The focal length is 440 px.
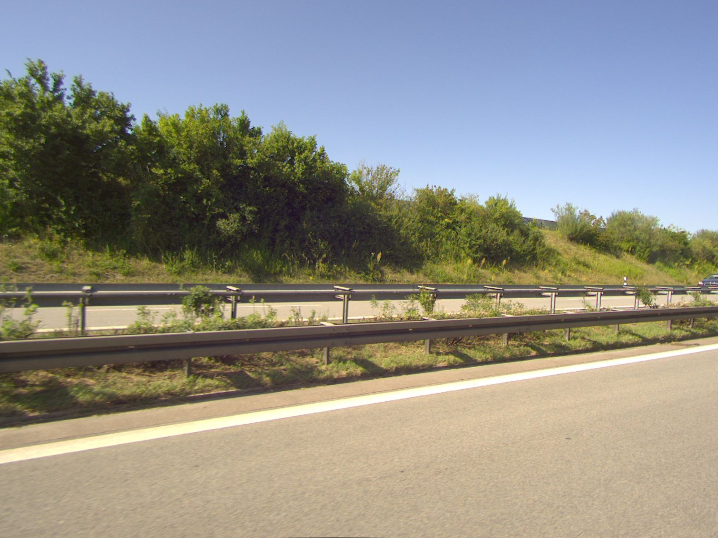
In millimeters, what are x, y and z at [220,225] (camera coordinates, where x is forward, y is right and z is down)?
(22150, -7075, -2147)

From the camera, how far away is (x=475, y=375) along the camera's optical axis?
22.2ft

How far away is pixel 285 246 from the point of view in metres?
24.8

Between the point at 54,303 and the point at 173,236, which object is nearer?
the point at 54,303

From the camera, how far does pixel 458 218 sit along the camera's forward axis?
3449 centimetres

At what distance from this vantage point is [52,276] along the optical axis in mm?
17664

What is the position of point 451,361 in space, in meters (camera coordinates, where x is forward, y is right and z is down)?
(7.49, 1.53, 1.49)

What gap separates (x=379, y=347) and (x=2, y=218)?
1985 centimetres

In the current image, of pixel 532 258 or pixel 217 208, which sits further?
pixel 532 258

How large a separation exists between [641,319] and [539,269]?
26.7 meters

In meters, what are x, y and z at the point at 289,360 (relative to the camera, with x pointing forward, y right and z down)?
(6.36, -1.02, 1.28)

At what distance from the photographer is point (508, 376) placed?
6795mm

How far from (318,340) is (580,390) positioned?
3.53m

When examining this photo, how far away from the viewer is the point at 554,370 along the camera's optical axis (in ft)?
23.9

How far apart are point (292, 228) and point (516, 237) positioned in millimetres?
21168

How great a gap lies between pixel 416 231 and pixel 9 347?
29.3 m

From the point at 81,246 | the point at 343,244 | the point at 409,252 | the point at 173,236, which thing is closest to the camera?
the point at 81,246

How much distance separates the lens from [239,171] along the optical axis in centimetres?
2423

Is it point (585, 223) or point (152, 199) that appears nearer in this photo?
point (152, 199)

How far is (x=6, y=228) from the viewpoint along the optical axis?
18.4 metres

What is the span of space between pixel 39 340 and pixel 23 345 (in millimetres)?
141

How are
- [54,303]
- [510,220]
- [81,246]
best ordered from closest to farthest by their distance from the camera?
[54,303] < [81,246] < [510,220]

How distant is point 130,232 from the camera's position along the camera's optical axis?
70.1 ft
